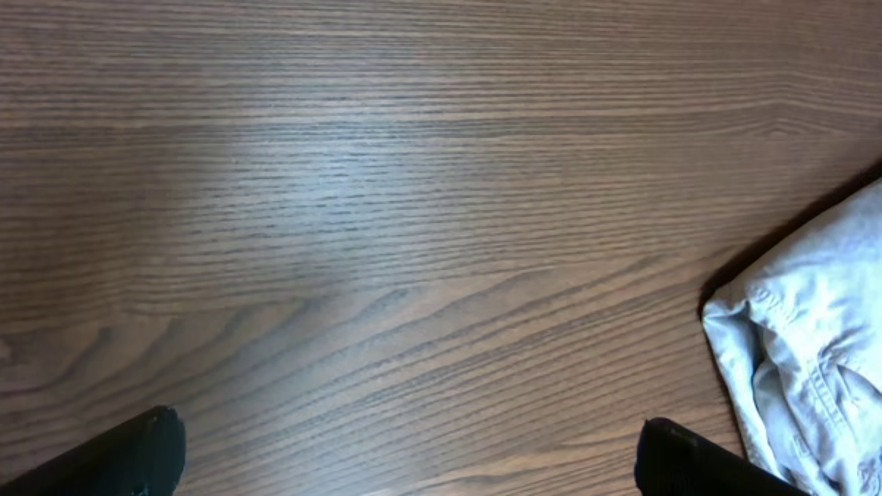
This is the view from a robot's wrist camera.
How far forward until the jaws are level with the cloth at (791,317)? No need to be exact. 21 centimeters ahead.
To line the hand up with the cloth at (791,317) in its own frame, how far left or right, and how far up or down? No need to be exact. It's 26 centimeters right and 10 centimeters down in the gripper's frame.
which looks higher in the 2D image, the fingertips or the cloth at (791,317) The cloth at (791,317) is higher in the 2D image.
